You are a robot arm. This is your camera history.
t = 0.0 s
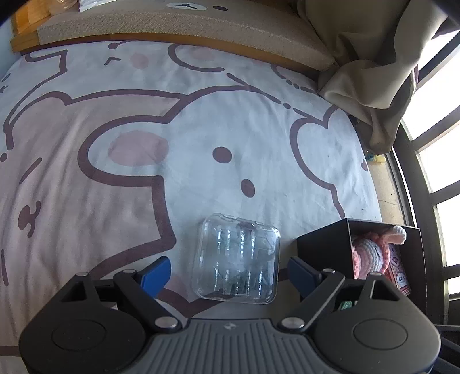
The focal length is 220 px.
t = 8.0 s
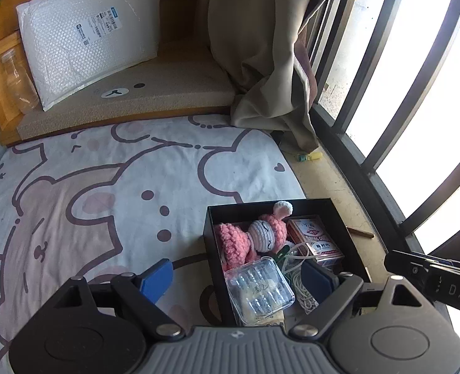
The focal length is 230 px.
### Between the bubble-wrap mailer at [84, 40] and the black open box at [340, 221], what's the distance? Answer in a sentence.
The actual distance between the bubble-wrap mailer at [84, 40] and the black open box at [340, 221] is close to 0.692 meters.

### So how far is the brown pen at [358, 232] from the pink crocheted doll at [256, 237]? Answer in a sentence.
The actual distance between the brown pen at [358, 232] and the pink crocheted doll at [256, 237] is close to 0.284 meters.

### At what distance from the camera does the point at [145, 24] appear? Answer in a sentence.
The point at [145, 24] is at a depth of 0.537 meters.

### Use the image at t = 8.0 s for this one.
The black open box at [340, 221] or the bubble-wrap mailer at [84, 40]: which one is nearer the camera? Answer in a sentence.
Of the black open box at [340, 221] and the bubble-wrap mailer at [84, 40], the one in front from the camera's view is the black open box.

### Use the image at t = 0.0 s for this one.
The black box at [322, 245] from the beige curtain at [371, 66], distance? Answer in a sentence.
The actual distance between the black box at [322, 245] and the beige curtain at [371, 66] is close to 0.382 meters.

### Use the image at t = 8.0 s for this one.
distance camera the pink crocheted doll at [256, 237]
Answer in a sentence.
The camera's distance to the pink crocheted doll at [256, 237] comes out to 0.297 meters.

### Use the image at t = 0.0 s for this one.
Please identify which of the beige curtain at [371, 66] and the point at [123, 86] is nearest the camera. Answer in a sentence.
Looking at the beige curtain at [371, 66] and the point at [123, 86], what sits nearer the lens is the point at [123, 86].

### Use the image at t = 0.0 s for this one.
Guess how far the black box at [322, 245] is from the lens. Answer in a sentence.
The depth of the black box at [322, 245] is 0.177 meters.

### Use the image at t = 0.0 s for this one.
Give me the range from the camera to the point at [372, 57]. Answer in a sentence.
The camera is separated from the point at [372, 57] by 0.283 meters.

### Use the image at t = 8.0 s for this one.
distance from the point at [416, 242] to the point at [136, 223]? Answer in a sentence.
The point at [416, 242] and the point at [136, 223] sit about 0.485 meters from each other.

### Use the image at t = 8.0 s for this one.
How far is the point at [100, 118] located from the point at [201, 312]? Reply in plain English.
Straight-line distance, the point at [100, 118] to the point at [201, 312]: 0.449 meters.

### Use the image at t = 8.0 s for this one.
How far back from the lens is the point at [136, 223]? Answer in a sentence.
The camera is separated from the point at [136, 223] by 0.329 meters.

